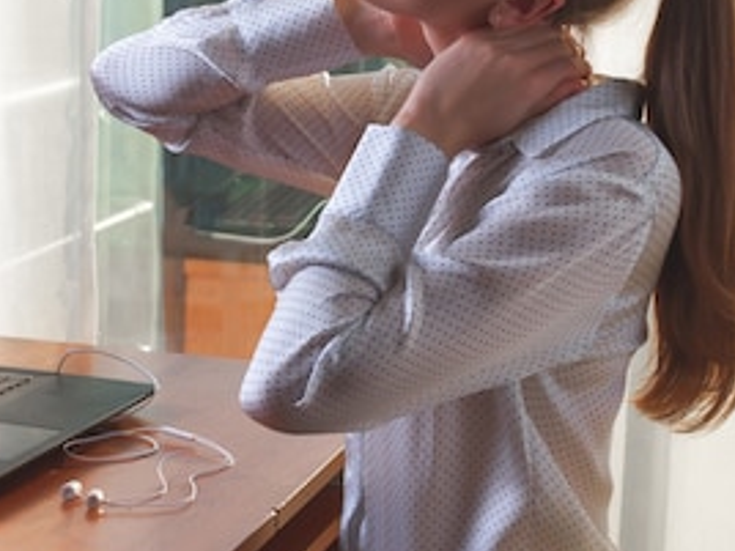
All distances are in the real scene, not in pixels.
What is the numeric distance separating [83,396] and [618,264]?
57 cm

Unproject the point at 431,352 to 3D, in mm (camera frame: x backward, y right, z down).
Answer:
(-1409, 42, 51)

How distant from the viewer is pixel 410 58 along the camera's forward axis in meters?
1.70

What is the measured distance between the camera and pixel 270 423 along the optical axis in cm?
146

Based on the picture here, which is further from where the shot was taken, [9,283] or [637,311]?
[9,283]

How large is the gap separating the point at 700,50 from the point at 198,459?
0.52m

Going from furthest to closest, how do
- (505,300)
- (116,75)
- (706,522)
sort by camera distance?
(706,522) → (116,75) → (505,300)

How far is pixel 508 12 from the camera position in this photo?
60.6 inches

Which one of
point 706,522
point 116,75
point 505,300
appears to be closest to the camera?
point 505,300

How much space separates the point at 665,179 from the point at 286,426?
1.04 feet

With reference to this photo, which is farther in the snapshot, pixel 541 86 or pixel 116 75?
pixel 116 75

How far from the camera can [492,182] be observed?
5.03ft

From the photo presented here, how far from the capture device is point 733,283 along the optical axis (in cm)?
155

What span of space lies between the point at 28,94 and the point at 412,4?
0.97 meters

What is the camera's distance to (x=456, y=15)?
1552 mm

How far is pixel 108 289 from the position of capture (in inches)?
99.4

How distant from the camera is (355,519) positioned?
1593 millimetres

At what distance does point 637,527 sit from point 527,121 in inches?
34.8

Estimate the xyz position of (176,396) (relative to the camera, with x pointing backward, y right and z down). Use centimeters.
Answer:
(-190, -17, 11)

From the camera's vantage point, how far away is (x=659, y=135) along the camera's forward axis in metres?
1.57

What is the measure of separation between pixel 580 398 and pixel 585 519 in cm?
9

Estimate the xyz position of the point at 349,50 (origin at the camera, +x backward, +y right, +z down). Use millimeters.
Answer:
(-1754, -15, -186)

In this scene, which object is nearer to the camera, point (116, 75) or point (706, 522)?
point (116, 75)
